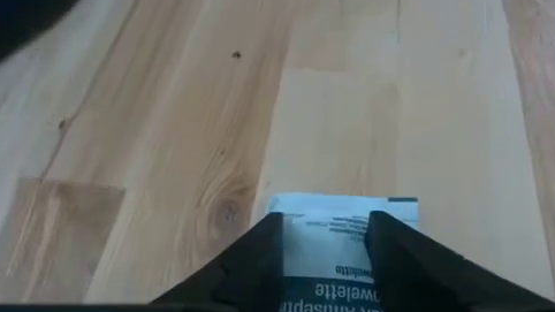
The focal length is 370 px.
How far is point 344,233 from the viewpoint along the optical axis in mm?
103

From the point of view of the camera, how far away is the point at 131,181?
11.2 centimetres

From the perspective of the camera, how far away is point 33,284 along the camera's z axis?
0.101 meters

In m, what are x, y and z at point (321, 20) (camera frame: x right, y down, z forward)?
(0.016, -0.048, 0.132)

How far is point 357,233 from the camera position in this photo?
0.103m

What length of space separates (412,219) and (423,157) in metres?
0.019

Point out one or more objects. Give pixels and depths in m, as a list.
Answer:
- antiseptic towelette packet [326,290]: 0.097 m

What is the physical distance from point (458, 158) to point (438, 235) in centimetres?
2.3

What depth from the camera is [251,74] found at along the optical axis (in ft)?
0.409

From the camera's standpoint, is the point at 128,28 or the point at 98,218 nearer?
the point at 98,218

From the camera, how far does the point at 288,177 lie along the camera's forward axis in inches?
4.15

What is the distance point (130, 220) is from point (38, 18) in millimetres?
102

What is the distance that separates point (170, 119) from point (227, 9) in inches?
1.94

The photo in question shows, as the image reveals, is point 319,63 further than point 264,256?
Yes

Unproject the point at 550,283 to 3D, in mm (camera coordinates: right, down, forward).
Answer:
(65, 30, 84)

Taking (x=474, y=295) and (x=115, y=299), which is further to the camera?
(x=115, y=299)

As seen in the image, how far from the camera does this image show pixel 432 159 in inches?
4.02

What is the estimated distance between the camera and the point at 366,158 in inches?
4.13
